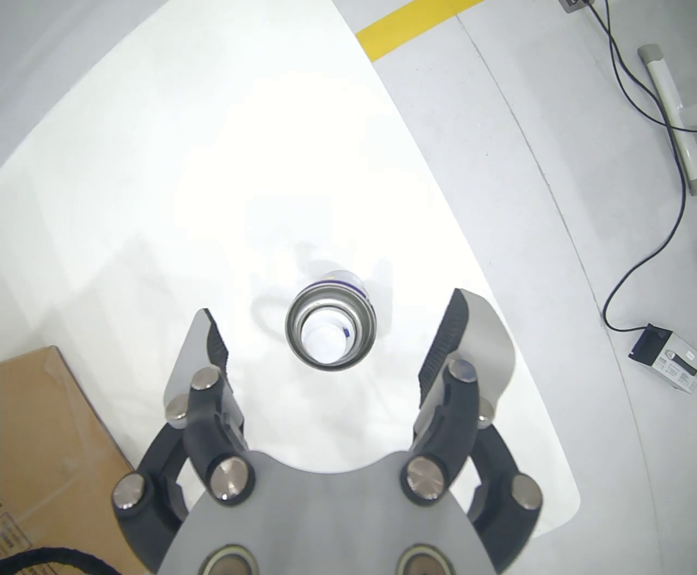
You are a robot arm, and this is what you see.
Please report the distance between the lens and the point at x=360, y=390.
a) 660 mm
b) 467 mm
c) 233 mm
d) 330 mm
c) 233 mm
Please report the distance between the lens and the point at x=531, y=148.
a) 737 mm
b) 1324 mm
a) 737 mm
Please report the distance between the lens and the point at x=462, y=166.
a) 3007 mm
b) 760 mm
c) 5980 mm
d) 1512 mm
b) 760 mm
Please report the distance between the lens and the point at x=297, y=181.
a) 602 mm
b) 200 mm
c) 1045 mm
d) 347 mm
b) 200 mm
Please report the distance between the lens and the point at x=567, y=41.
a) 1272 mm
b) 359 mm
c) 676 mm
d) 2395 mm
c) 676 mm
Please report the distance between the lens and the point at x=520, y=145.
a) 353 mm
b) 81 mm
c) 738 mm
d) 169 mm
c) 738 mm
